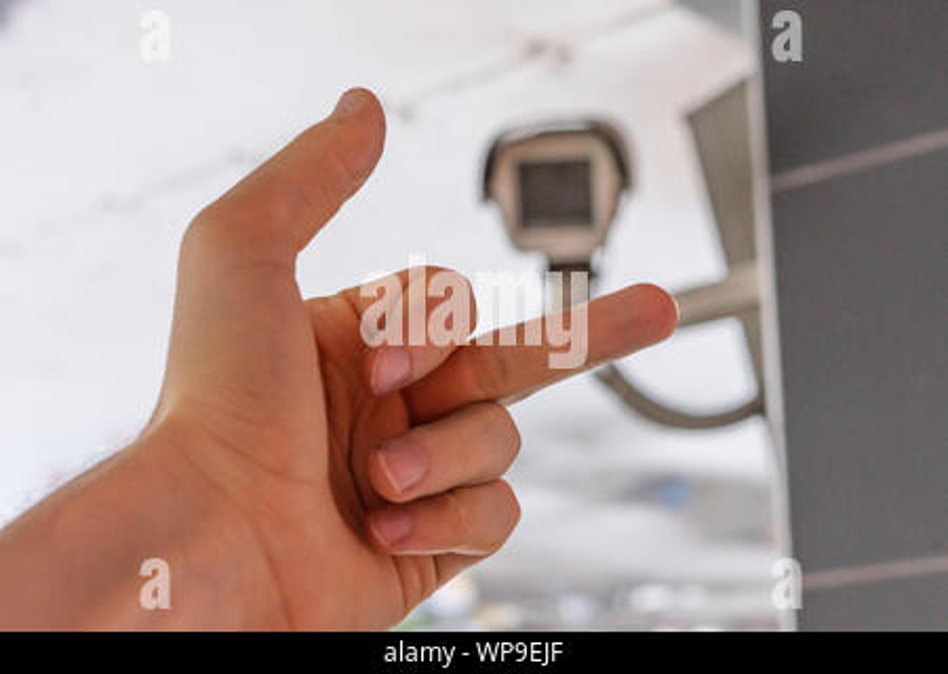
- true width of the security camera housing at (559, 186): 0.13 meters
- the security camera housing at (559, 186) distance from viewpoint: 1.65 meters
